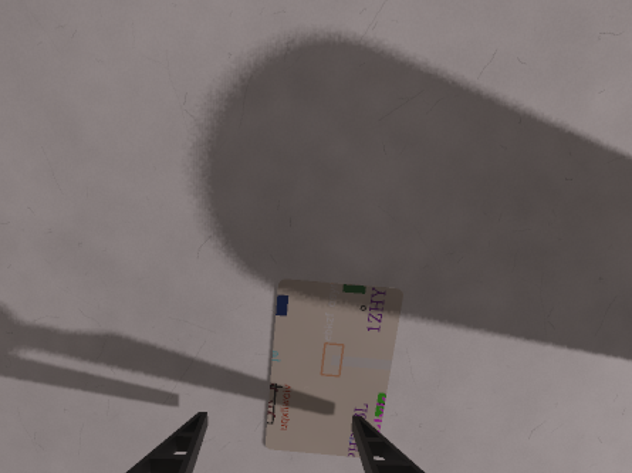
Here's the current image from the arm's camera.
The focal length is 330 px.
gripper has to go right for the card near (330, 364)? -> yes
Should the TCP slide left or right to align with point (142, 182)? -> The answer is left.
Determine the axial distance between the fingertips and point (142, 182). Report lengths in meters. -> Looks like 0.007 m.
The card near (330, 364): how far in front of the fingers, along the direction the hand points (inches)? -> 0.2 in forward.
